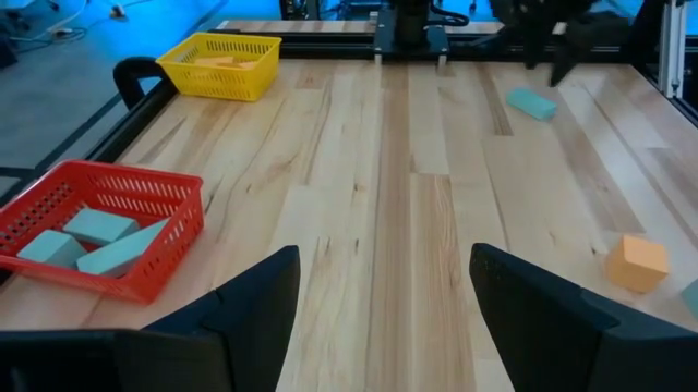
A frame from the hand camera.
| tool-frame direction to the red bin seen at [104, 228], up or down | down |
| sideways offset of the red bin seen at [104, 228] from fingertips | left: 0.245 meters |
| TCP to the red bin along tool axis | 0.203 meters |
